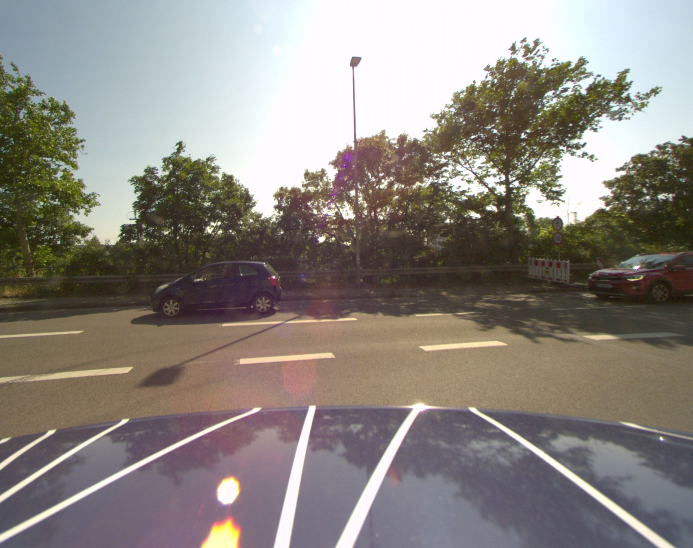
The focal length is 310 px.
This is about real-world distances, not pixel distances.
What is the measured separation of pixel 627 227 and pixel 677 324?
14.3 meters

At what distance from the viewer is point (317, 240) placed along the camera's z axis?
16750 mm

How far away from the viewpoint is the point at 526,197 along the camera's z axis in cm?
1952

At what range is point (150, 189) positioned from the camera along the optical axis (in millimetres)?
12657

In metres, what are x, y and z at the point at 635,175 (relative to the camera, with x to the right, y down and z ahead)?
(19.78, -6.93, 23.52)

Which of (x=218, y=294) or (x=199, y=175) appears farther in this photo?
(x=199, y=175)

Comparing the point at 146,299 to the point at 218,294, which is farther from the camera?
the point at 146,299

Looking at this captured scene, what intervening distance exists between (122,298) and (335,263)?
912 centimetres

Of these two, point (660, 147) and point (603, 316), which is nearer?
point (603, 316)

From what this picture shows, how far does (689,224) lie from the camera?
64.3 feet

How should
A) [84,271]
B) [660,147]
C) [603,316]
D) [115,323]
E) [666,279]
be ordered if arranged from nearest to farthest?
1. [115,323]
2. [603,316]
3. [666,279]
4. [84,271]
5. [660,147]

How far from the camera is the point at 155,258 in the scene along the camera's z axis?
48.6 ft

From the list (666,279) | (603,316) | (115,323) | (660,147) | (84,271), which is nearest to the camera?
(115,323)

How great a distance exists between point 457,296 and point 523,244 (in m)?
6.15

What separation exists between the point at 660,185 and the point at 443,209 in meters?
13.4

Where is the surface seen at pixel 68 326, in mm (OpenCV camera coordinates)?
(-7549, 1422, 7777)

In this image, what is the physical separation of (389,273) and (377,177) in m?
5.46

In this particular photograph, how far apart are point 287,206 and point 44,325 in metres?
11.4

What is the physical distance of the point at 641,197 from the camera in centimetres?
2183

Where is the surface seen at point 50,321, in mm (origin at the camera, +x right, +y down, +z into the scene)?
(-8713, 1418, 8349)

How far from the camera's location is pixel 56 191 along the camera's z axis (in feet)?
37.5

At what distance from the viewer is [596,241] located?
1757cm

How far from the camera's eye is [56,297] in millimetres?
11380
